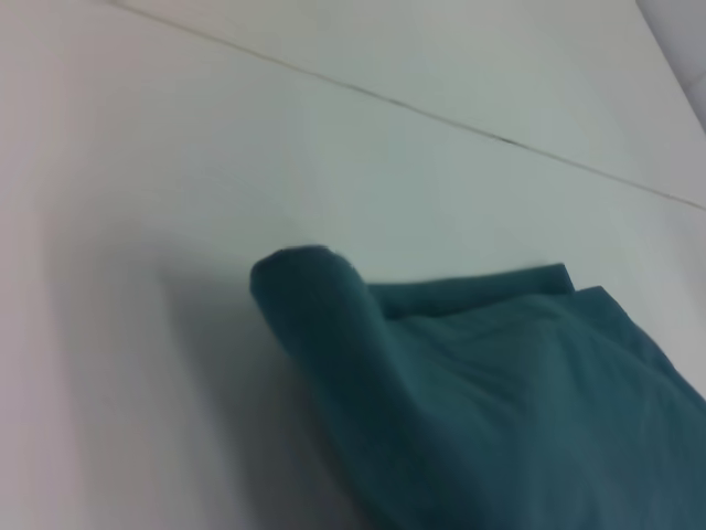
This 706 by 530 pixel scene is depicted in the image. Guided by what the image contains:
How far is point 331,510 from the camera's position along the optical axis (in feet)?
0.78

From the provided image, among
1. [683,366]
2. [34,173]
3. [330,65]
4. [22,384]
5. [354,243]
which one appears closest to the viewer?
[22,384]

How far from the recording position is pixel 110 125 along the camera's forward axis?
0.843ft

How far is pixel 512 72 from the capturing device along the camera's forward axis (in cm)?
52.6

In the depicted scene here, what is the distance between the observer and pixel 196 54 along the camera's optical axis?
0.31 meters

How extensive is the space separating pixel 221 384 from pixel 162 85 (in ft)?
0.43

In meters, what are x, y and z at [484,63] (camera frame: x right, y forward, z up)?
(0.103, 0.502, 0.153)

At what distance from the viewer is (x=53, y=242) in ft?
0.72

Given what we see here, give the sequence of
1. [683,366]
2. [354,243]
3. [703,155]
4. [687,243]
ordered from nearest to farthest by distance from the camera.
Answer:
[354,243], [683,366], [687,243], [703,155]

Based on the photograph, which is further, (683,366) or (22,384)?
(683,366)

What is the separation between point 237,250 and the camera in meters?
0.27

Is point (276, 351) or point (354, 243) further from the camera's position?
point (354, 243)

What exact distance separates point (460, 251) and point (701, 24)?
0.67 metres

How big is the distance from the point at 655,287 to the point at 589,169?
0.344ft

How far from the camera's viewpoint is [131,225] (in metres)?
0.24

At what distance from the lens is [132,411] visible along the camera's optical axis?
0.21 m

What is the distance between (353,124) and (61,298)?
19.4 centimetres

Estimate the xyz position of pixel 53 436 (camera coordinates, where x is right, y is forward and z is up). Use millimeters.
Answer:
(-83, 192, -47)

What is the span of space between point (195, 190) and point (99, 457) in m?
0.11

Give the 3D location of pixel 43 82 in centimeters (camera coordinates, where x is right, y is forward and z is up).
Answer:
(-11.0, 24.7, 6.8)

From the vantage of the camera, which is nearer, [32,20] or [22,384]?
[22,384]

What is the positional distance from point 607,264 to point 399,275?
8.57 inches

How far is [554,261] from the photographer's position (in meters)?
0.43
